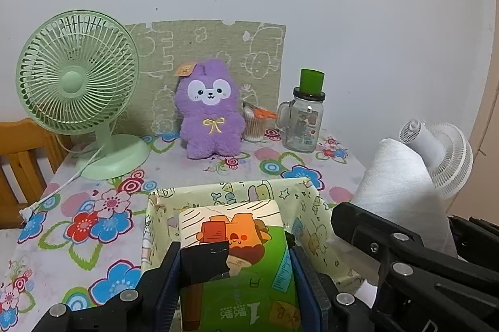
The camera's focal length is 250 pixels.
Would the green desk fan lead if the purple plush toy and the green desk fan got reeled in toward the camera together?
yes
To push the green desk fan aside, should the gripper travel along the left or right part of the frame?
left
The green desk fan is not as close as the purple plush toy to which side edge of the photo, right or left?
right
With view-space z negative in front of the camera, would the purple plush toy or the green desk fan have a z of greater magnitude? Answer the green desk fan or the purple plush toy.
the purple plush toy
